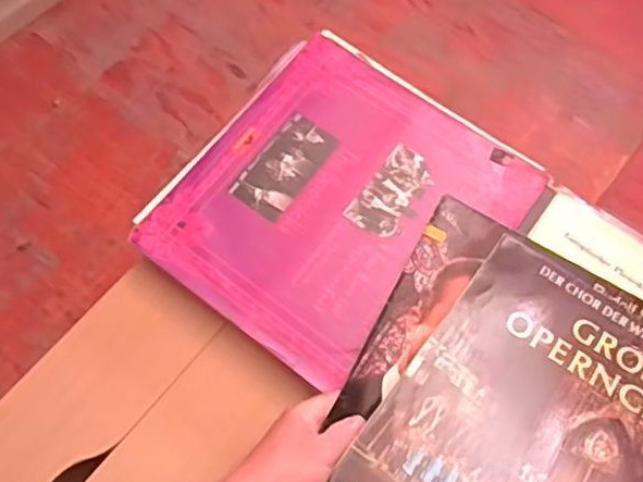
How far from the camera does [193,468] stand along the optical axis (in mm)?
648

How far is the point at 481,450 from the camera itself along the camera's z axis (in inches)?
21.54

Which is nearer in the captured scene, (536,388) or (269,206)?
(536,388)

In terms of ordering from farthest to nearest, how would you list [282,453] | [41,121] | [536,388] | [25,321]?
[41,121], [25,321], [536,388], [282,453]

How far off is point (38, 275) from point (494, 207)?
1174mm

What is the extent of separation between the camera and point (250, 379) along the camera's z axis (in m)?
0.671

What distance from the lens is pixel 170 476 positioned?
641mm

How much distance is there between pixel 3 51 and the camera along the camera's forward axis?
5.692 ft

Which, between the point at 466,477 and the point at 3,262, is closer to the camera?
the point at 466,477

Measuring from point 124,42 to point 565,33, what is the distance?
116.6 centimetres

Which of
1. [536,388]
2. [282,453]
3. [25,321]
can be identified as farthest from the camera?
[25,321]

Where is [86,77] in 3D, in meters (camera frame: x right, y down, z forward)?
(-0.615, -0.429, 1.734)

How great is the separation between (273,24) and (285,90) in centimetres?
114.4

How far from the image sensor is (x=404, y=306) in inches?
24.62

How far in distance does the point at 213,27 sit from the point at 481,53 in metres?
0.727

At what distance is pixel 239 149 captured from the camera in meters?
0.703

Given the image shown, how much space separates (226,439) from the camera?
0.658 m

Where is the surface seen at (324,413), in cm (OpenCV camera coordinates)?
(0.3, 14.7, 57.1)

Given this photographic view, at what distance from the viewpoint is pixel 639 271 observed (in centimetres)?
67.2

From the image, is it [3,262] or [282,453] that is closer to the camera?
[282,453]

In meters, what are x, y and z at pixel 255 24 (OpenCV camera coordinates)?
(-0.180, -0.591, 1.781)

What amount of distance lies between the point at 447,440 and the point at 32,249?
4.081 feet

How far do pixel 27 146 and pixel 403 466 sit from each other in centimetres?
137.8
